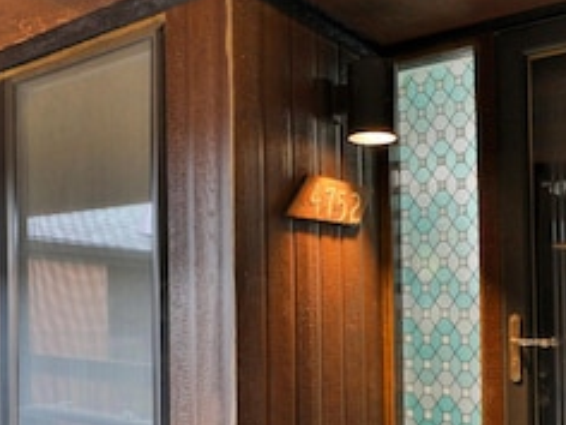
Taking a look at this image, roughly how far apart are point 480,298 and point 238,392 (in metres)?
0.88

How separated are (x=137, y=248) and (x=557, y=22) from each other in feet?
4.67

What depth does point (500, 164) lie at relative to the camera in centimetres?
235

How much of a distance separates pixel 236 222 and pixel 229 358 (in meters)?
0.37

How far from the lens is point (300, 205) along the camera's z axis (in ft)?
7.04

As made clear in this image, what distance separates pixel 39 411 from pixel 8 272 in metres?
0.52

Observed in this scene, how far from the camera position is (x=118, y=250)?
7.57ft

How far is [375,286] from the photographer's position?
251 centimetres

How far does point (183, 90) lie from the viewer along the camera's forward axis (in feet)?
7.02

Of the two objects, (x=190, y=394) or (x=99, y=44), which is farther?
(x=99, y=44)

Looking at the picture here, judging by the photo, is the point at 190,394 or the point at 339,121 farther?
the point at 339,121

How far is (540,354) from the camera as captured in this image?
2245 millimetres

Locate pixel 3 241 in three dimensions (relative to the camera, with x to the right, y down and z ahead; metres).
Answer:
(-1.03, 0.11, 2.70)

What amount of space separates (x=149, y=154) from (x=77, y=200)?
38 centimetres

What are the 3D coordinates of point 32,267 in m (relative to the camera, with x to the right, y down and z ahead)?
(-0.89, 0.20, 2.59)

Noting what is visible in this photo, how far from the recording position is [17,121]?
2689 mm

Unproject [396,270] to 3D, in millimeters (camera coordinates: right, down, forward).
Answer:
(392, 207, 2550)

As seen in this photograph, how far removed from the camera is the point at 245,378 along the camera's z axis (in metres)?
1.95

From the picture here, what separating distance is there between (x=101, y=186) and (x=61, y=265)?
0.33 meters

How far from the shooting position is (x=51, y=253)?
2523 millimetres
